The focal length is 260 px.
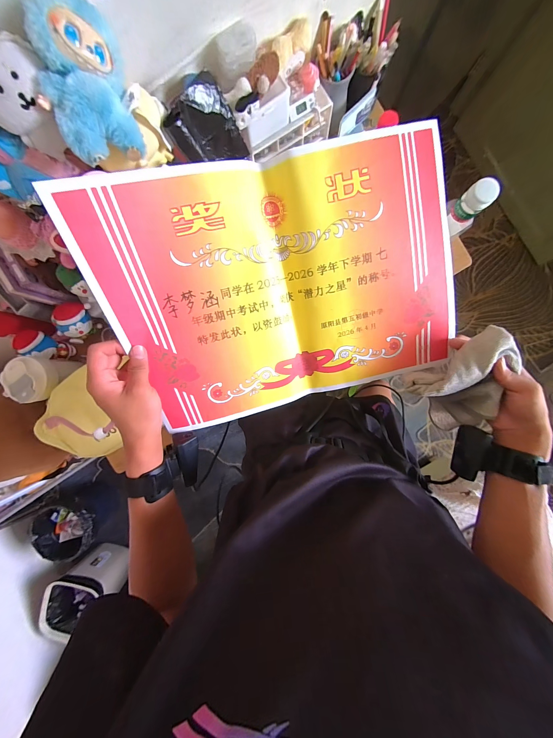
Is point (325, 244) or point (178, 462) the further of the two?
point (178, 462)

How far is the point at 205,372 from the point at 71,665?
0.859 feet

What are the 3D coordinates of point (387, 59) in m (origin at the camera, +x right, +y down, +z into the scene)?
(0.208, -0.583, 0.492)

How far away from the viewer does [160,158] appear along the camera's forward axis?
0.378 metres

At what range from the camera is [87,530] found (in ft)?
3.902

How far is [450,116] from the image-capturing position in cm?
136.2

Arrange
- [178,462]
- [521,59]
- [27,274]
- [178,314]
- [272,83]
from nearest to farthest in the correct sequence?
[178,314] < [178,462] < [272,83] < [27,274] < [521,59]

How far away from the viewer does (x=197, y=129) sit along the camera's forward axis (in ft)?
1.288

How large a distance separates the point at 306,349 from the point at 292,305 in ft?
0.208

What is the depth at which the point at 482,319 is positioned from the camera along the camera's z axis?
1.409 m

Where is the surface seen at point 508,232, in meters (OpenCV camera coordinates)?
(1.222, -0.719, 1.376)

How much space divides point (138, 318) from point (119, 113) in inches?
9.86

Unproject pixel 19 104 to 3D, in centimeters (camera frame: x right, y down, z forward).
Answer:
(-28.0, -28.9, 28.5)

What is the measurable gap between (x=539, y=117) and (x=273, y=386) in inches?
69.29

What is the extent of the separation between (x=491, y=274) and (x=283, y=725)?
1842 millimetres

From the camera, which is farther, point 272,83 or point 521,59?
point 521,59

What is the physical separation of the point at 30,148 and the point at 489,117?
6.174ft

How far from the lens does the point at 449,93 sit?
4.286 ft

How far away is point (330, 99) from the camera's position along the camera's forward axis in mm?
505

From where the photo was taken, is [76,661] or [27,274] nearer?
[76,661]

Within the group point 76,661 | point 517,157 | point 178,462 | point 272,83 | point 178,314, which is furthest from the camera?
point 517,157

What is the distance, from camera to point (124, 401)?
27.4cm

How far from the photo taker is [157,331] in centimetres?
30.0
